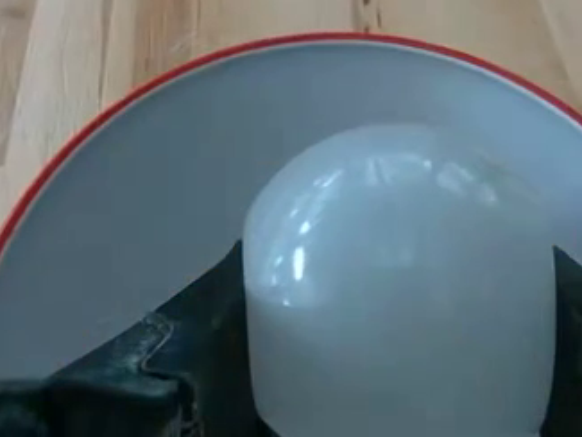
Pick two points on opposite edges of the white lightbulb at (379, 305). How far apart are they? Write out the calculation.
Real size ≈ 4.3 cm
Endpoints: (248, 305), (554, 305)
Apparent size = 554 - 248 = 306 px
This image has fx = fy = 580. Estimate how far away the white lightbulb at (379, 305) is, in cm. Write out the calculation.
Distance = focal length · real size / apparent size = 580 · 4.3 / 306 = 8.2 cm
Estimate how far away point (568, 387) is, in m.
0.076
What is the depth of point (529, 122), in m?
0.117
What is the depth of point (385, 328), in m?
0.079
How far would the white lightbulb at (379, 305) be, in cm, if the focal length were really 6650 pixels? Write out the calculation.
Distance = focal length · real size / apparent size = 6650 · 4.3 / 306 = 93.4 cm
